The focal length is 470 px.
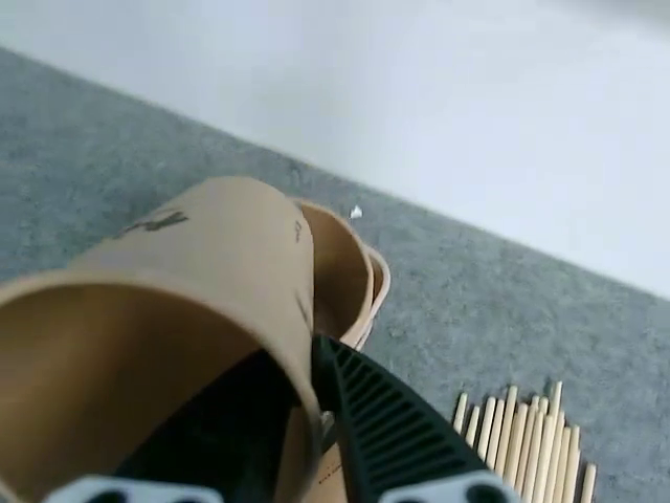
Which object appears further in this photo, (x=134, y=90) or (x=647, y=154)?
(x=134, y=90)

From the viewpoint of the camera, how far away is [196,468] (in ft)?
0.266

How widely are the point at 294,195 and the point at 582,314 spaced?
10.07 inches

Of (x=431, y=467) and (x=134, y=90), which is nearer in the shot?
(x=431, y=467)

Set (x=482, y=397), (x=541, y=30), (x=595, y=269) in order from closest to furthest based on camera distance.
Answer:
(x=541, y=30), (x=482, y=397), (x=595, y=269)

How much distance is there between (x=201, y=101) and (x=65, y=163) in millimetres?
131

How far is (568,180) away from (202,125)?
1.075ft

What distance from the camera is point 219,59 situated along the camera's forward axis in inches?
15.88

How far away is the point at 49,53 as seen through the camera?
1.587ft

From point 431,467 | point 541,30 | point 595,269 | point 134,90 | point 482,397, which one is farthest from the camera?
point 134,90

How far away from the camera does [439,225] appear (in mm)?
411

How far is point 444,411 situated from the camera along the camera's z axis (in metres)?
0.324

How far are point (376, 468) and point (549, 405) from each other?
29.2 cm

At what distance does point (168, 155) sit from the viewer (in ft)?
1.409

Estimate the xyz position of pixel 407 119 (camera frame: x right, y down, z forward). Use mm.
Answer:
(48, -104, 371)

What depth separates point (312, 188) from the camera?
0.423m

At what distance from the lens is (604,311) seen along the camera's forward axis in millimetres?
378

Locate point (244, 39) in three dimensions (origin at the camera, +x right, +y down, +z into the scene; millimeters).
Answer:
(-82, -169, 376)

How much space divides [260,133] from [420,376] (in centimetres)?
26.5

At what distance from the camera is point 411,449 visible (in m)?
0.087

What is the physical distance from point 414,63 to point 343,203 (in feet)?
0.434

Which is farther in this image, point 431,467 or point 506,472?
point 506,472

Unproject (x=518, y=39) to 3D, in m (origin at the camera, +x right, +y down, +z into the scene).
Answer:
(0.105, -0.130, 0.290)
